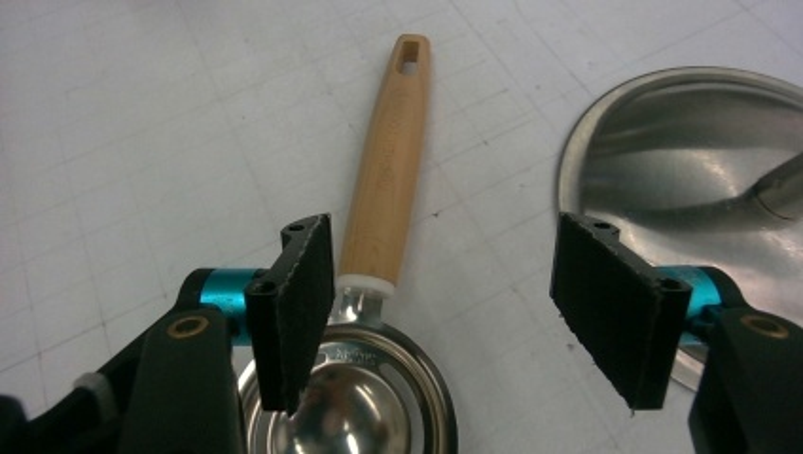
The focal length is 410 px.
the steel bowl seen at (678, 157) distance from the wooden handle seen at (391, 161) (mm) = 117
measured depth of the steel bowl seen at (678, 157) (mm) = 166
the wooden handle seen at (391, 161) width (real) (mm) = 21
